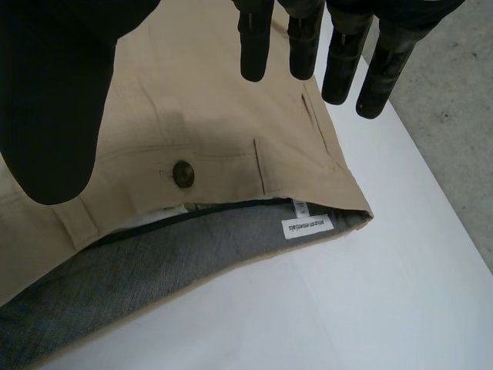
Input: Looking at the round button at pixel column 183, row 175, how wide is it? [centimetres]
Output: approximately 1.6 cm
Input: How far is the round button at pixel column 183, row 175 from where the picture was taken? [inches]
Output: approximately 8.4 in
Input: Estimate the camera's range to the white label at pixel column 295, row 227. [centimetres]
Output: approximately 27.2 cm
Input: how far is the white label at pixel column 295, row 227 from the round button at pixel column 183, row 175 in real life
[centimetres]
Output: approximately 11.5 cm
